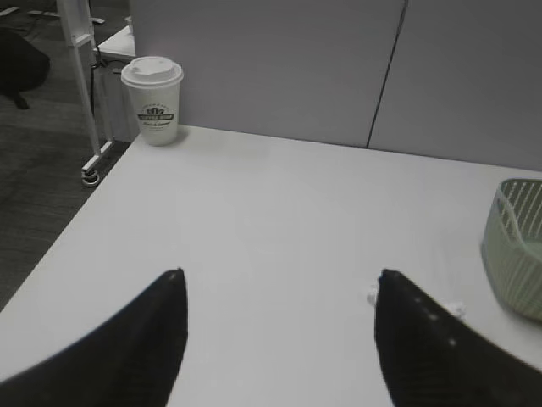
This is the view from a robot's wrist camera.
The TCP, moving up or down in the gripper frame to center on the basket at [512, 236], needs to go 0.140 m down.
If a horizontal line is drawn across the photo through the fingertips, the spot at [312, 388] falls below it.
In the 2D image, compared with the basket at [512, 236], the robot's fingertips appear lower.
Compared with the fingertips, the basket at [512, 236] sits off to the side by 0.264 m right.
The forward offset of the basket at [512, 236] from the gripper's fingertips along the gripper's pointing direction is 0.323 m.
